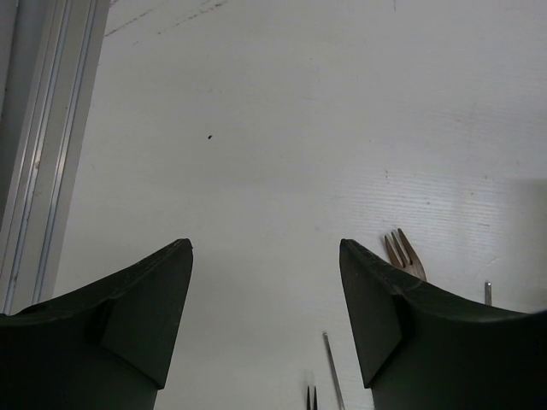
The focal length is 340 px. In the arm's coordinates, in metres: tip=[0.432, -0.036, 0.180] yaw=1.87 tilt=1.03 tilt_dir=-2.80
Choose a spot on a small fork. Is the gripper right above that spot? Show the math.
Small fork: at (405, 260)
Going straight down, the gripper lands at: (283, 251)
Gap right in the picture ≈ 0.109 m
Gap up in the picture ≈ -0.010 m
Picture right, in the arm's axes = (cos(yaw), sin(yaw)) = (cos(1.87), sin(1.87)) = (-0.295, 0.956)
Picture up, in the arm's axes = (-sin(yaw), cos(yaw)) = (-0.956, -0.295)
Move = gap right · picture right + gap up · picture up = 0.109 · (-0.295, 0.956) + (-0.010) · (-0.956, -0.295) = (-0.023, 0.107) m
Target = tip + move = (0.432, -0.036) + (-0.023, 0.107) = (0.409, 0.071) m
Distance to move = √((-0.023)² + 0.107²) = 0.109 m
Lined up (within 0.02 m)? 0.109 ≥ 0.02, so no
